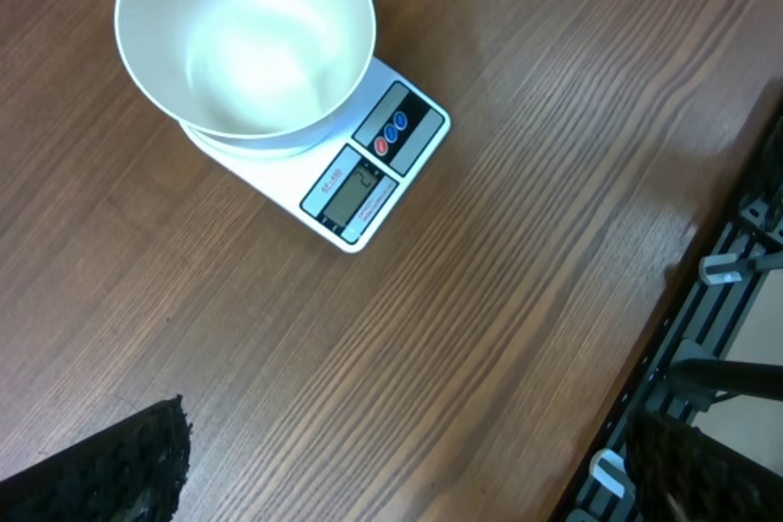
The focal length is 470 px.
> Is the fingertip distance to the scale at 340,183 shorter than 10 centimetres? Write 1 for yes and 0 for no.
0
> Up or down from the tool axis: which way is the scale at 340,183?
down
